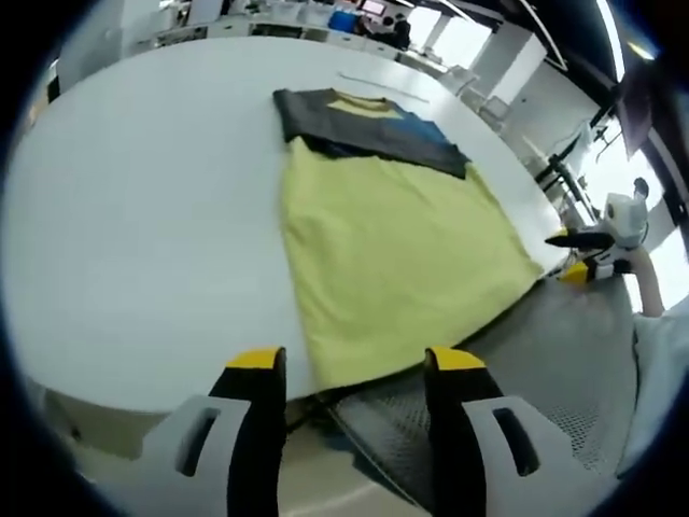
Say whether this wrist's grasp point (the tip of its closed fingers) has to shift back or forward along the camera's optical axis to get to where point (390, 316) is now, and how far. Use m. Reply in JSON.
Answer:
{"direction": "forward", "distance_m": 0.042}

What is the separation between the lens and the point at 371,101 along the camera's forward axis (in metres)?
0.380

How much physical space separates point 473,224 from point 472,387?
253 mm

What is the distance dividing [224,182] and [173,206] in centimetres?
5.3

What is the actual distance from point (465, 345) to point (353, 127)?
0.989ft

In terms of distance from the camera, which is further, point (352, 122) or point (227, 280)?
point (352, 122)

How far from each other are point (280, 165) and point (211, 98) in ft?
0.688

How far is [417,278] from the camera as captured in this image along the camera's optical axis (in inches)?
7.65

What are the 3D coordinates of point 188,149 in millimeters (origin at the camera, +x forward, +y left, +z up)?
(181, 179, 112)

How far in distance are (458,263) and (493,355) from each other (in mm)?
108

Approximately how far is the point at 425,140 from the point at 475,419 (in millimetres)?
401

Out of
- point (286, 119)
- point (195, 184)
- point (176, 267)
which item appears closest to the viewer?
point (176, 267)

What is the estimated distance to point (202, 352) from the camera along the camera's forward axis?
110mm

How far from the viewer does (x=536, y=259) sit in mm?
317

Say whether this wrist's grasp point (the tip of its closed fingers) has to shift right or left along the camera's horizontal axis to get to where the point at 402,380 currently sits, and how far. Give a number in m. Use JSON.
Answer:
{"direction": "right", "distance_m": 0.038}

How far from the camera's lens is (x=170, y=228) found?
13.8cm

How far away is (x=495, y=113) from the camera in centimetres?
263.9

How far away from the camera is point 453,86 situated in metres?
1.848

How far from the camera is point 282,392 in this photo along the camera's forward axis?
79 millimetres

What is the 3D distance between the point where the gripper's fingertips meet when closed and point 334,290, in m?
0.045

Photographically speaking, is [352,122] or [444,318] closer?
[444,318]

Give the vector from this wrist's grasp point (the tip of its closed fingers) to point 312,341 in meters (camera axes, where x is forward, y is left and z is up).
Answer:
(0.013, 0.024, -0.007)

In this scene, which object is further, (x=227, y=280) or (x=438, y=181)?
(x=438, y=181)

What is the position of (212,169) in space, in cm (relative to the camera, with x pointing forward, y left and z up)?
(17.9, 13.6, 8.0)

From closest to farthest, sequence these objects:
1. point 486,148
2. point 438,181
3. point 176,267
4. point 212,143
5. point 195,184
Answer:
point 176,267
point 195,184
point 212,143
point 438,181
point 486,148

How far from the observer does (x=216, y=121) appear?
0.216 m

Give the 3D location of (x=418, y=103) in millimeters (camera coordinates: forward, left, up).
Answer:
(500, -174, 397)
